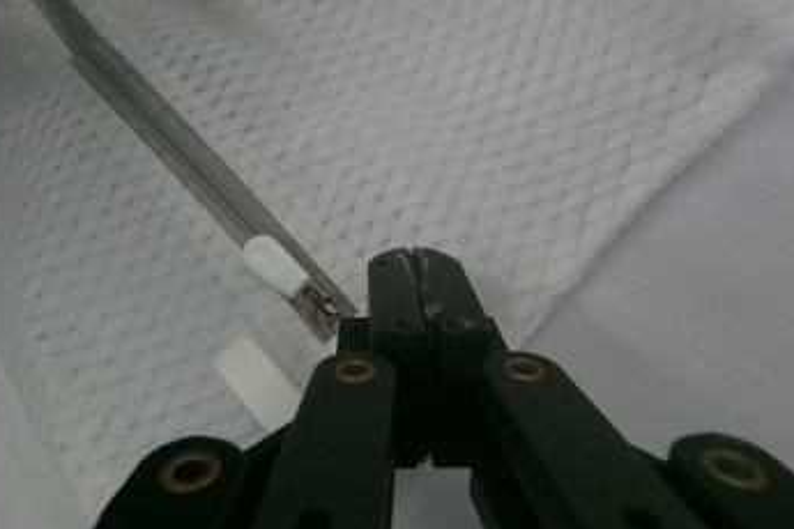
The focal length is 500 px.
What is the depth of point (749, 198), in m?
0.12
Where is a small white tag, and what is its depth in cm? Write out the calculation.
Location: (261, 385)
Endpoints: (239, 399), (277, 368)
Size in the image = √((277 − 239)² + (399 − 368)²) = 49 px
Real size ≈ 1.1 cm
Depth = focal length × real size ÷ size in the image = 500 × 1.1 ÷ 49 = 11.2 cm
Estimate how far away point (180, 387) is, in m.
0.13
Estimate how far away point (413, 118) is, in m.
0.15
